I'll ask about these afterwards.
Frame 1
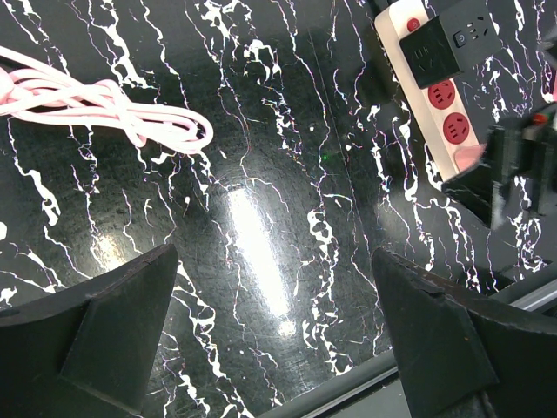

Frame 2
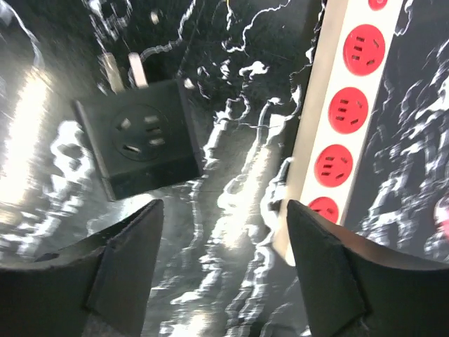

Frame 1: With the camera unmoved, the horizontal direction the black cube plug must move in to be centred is left.
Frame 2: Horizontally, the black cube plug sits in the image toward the left.
